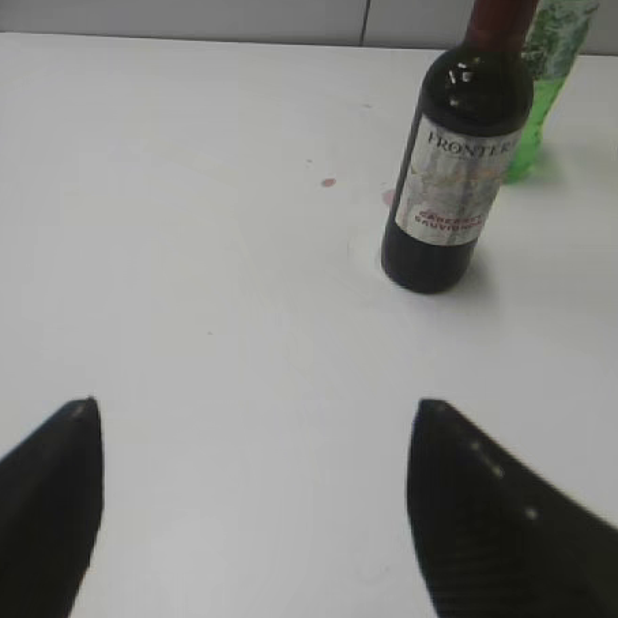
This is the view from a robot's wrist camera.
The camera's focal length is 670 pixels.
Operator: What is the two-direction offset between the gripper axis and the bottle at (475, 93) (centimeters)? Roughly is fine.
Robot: right 12 centimeters, up 4 centimeters
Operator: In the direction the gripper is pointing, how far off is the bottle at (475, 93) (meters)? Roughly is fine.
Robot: 0.26 meters
